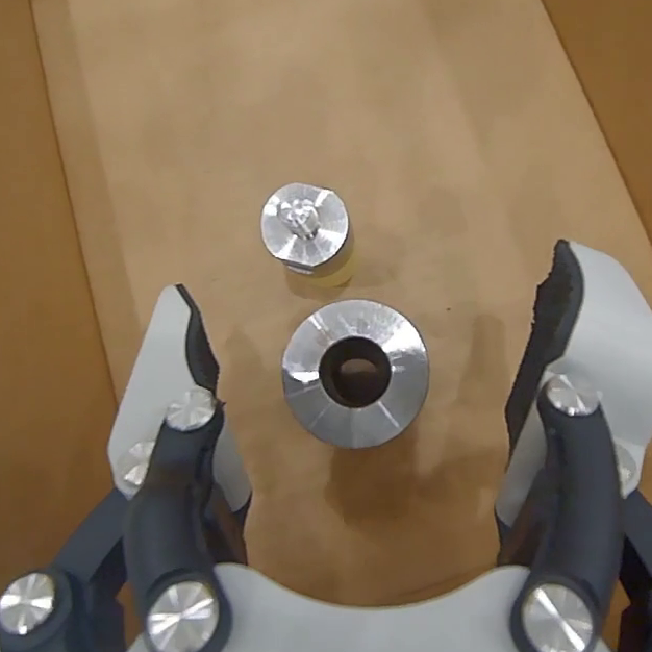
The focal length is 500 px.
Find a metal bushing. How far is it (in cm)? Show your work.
Position in the image: (306, 220)
Edge pixels: (306, 183), (306, 276)
Size in the image = 276 − 183 = 93 px
Real size ≈ 2.6 cm
Distance = focal length × real size / size in the image = 500 × 2.6 / 93 = 14.0 cm
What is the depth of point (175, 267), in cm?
18.4
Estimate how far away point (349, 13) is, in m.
0.199
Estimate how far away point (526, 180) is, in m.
0.185
